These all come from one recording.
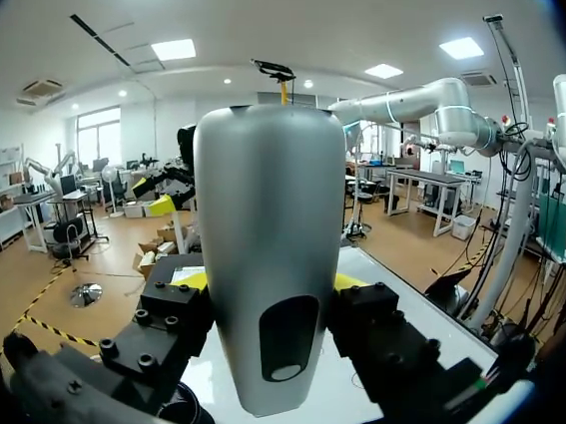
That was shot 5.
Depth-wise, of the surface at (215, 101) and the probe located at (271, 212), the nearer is the probe located at (271, 212).
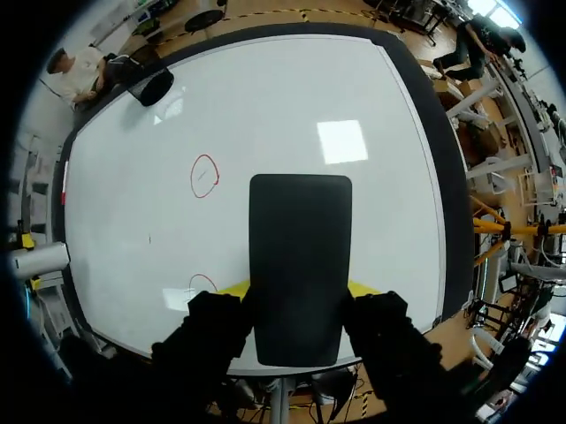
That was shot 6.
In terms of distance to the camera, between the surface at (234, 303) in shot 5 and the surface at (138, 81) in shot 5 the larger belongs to the surface at (138, 81) in shot 5.
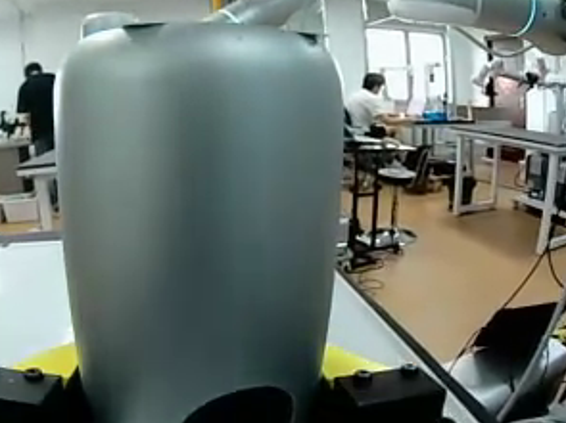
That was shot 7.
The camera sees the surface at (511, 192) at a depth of 4.00 m.
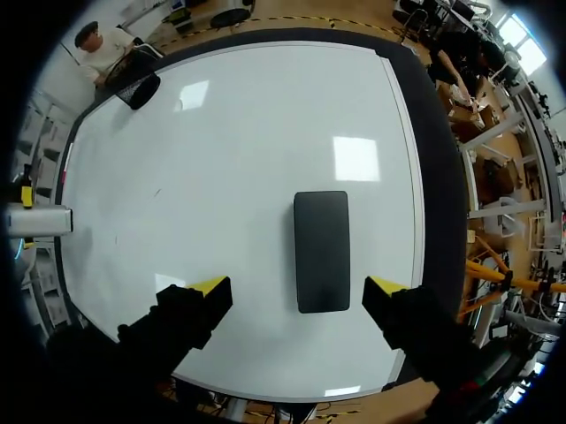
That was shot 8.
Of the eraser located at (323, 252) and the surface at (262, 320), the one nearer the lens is the eraser located at (323, 252).
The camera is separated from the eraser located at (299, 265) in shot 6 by 0.09 m.
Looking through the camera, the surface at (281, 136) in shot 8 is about 0.20 m away.
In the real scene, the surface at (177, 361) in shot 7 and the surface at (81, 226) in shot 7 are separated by 0.03 m, point to point.
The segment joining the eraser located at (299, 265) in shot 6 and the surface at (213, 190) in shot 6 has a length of 0.18 m.
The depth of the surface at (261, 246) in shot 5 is 0.07 m.
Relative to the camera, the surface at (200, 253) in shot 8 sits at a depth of 0.19 m.
